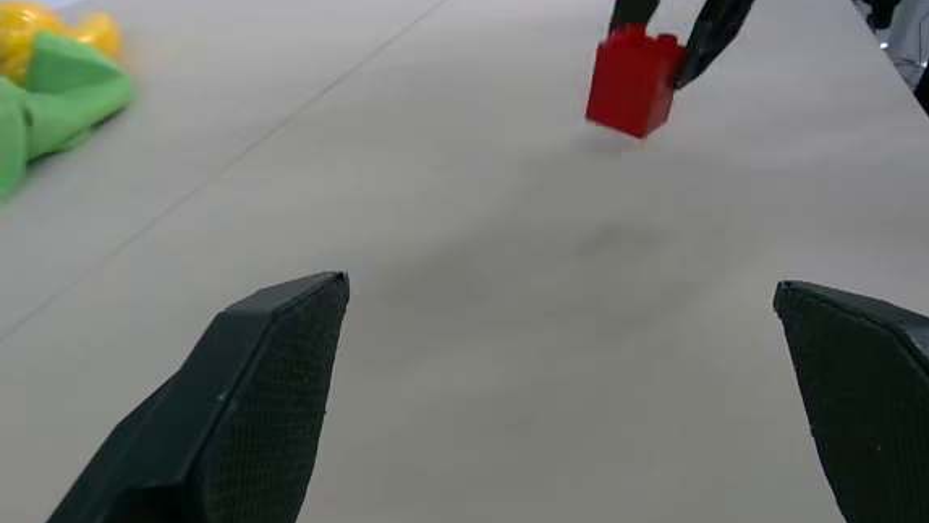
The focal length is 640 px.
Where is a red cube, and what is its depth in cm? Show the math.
Pixel: (635, 80)
Edges: (618, 129), (647, 33)
Span in the image = √((647 − 618)² + (129 − 33)²) = 100 px
True span ≈ 4.8 cm
Depth = focal length × true span ÷ span in the image = 640 × 4.8 ÷ 100 = 30.7 cm
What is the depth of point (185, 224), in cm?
34.2
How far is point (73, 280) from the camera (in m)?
0.30
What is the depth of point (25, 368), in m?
0.26
